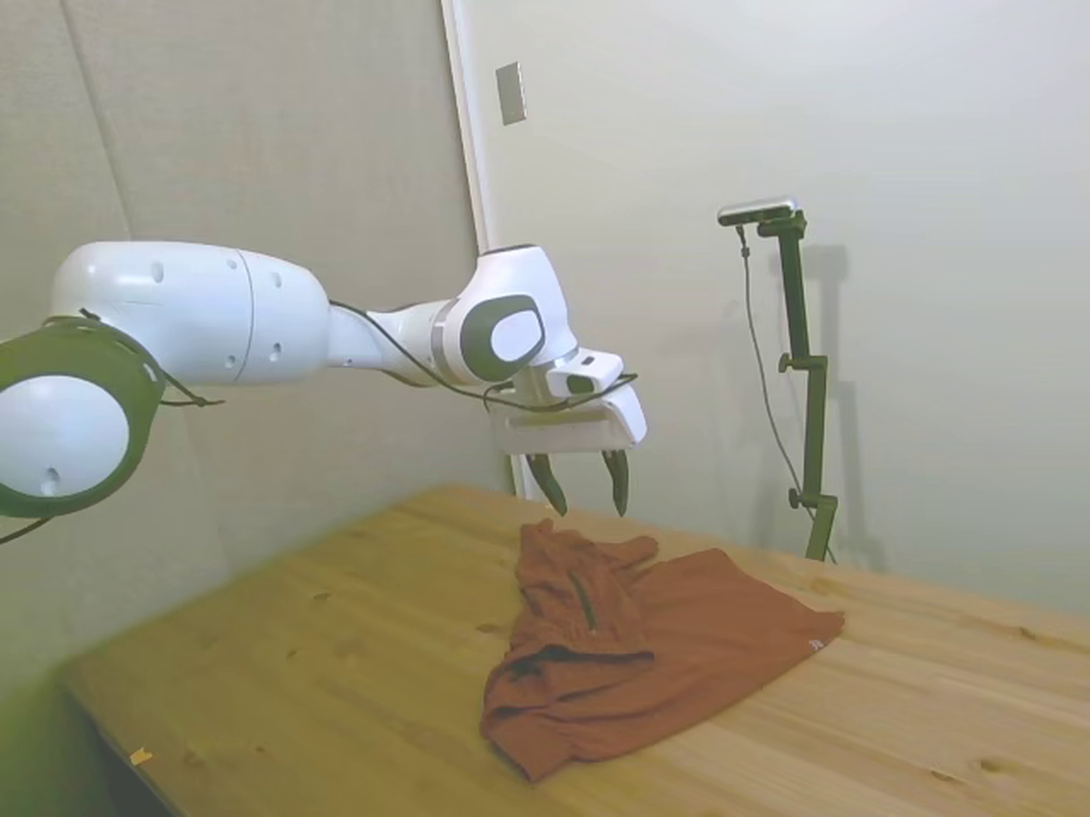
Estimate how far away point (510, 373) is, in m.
0.70
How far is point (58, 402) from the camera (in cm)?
37.2
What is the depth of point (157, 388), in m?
0.44
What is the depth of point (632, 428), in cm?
76.2
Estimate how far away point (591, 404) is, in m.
0.77
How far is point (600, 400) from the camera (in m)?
0.76
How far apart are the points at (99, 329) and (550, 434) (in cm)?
50.4
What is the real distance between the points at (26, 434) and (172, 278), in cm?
14.7
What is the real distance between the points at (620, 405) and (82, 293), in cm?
50.1
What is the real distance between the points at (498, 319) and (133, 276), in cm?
32.0
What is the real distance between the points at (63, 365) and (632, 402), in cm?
53.8
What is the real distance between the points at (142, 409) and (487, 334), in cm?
32.9
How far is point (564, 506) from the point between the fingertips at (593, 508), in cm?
4.1
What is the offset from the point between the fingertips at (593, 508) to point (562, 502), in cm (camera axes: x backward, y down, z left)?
-1.4, -0.5, 3.9
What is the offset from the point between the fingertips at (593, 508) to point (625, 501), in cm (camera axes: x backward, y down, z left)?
2.9, -1.3, -3.8
